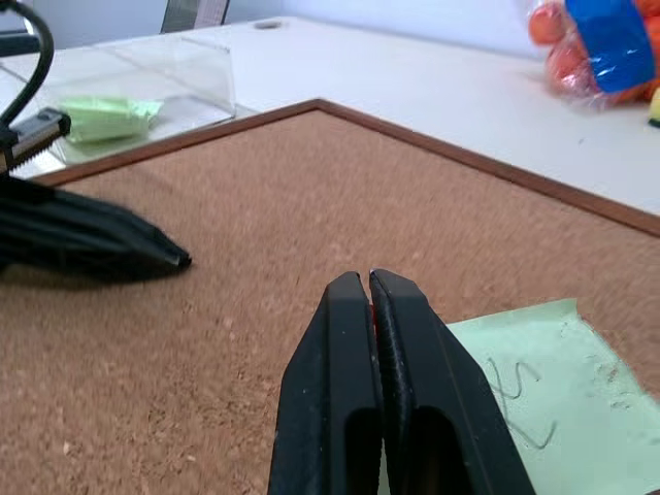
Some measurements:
Figure out the depth difference between the point at (615, 212) and the closer point at (608, 423)
a. 9.7 cm b. 4.5 cm
Answer: a
which one is more distant the green note at (526, 398) or the point at (482, 373)
a. the point at (482, 373) b. the green note at (526, 398)
Answer: b
Camera-to-point at (609, 450) range?
a. 17.8 cm b. 10.0 cm c. 5.7 cm
Answer: b
Is the gap between the camera and the point at (477, 336) smaller than 10 cm?
a. No b. Yes
Answer: a
is the point at (124, 171) behind the point at (341, 223) depth-wise
a. Yes b. No
Answer: a
Report the point-to-point distance between the green note at (526, 398) and the point at (124, 171).
a. 24.3 cm b. 6.6 cm c. 3.4 cm d. 12.6 cm
Answer: a
Distance from the point at (477, 336) to the point at (609, 450)?
a. 6.3 cm b. 3.1 cm c. 4.4 cm
Answer: c
